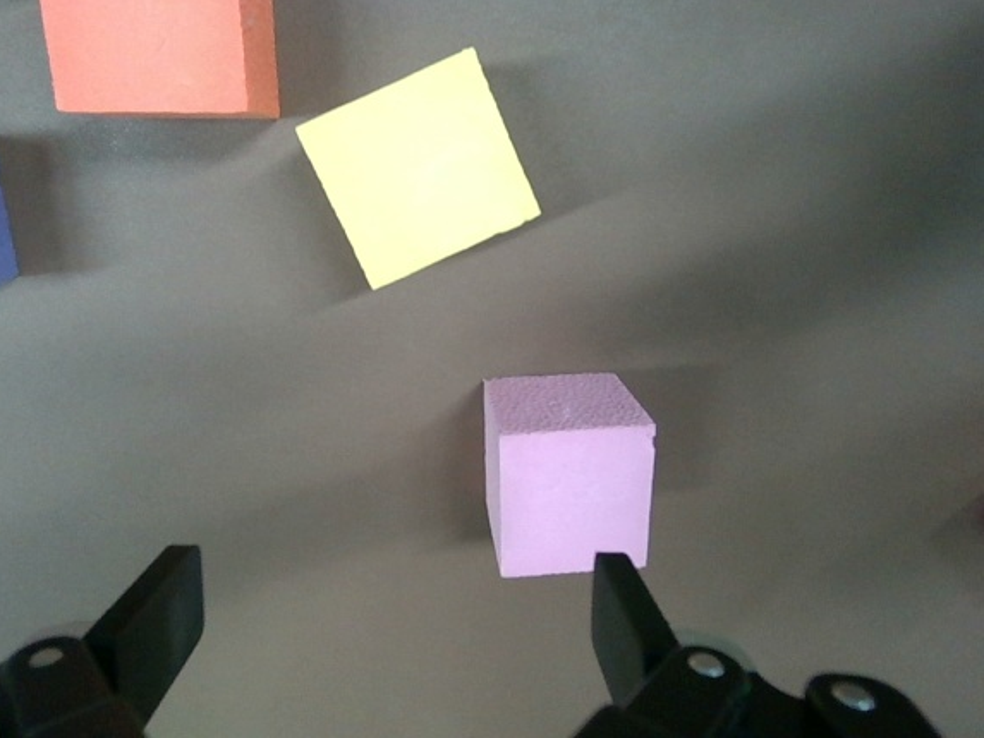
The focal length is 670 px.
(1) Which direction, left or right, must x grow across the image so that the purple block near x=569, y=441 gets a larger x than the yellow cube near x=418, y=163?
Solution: right
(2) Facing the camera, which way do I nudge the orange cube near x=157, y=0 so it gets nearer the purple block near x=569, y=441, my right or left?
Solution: left
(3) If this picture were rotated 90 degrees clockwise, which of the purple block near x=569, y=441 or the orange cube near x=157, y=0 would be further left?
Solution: the purple block
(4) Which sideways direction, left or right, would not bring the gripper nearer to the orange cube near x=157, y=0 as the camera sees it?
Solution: right
